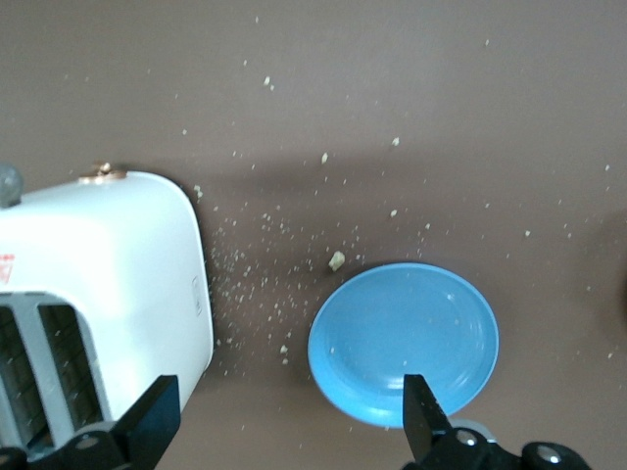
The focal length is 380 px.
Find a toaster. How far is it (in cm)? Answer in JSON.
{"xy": [105, 310], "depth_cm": 24.0}
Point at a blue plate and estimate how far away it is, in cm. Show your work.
Position in the image: (404, 318)
Edge pixels: (310, 367), (494, 320)
Size in pixels = √((494 - 310)² + (367 - 320)²) = 190 px
Physical size ≈ 19.7 cm
Distance = focal length · physical size / size in pixels = 380 · 19.7 / 190 = 39.4 cm
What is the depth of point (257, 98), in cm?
35.0
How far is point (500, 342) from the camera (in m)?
0.421
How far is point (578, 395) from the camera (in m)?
0.438
